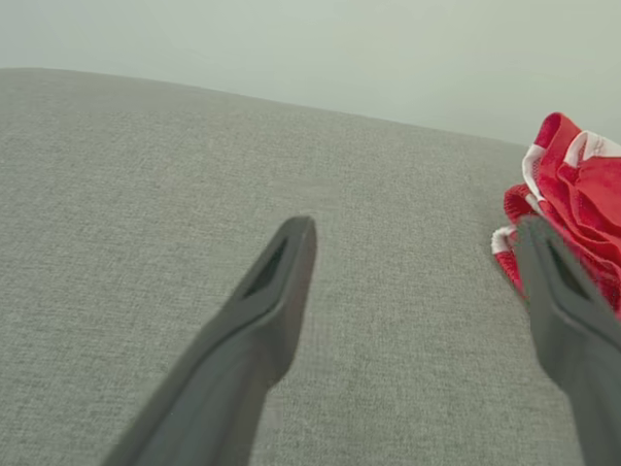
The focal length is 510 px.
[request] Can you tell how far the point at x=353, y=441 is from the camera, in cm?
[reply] Looks like 19.3 cm.
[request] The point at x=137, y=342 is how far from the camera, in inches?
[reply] Looks like 8.4 in.
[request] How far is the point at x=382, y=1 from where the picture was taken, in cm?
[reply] Its depth is about 50.5 cm.
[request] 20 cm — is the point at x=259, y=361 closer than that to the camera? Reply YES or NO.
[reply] YES.
